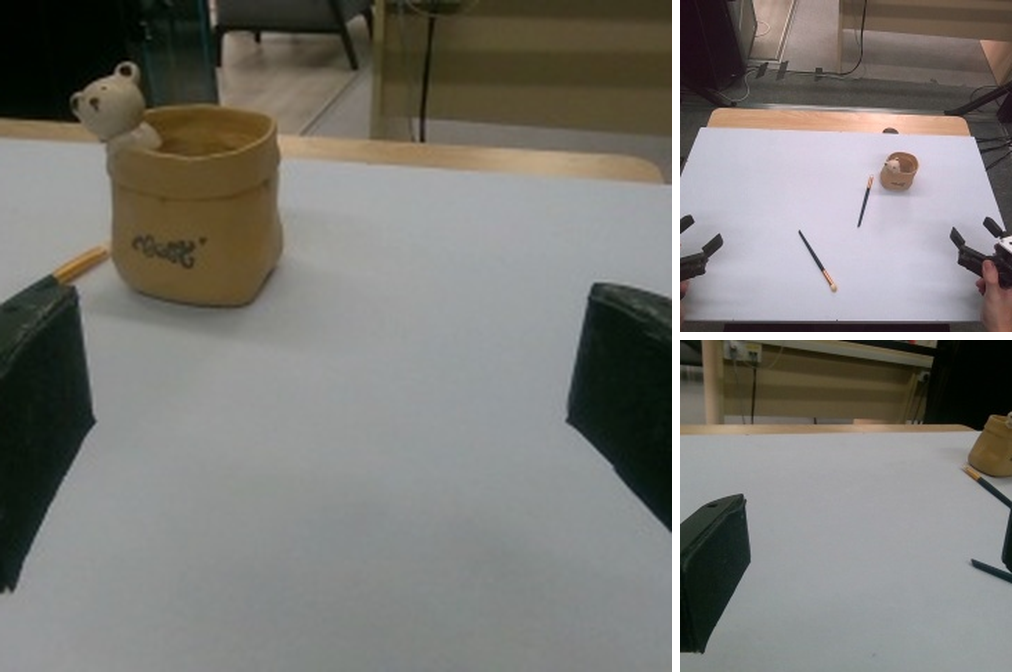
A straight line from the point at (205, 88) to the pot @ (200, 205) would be 1989 mm long.
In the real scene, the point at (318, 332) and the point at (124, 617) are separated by 147 mm, point to point.
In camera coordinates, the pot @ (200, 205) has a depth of 260 mm.
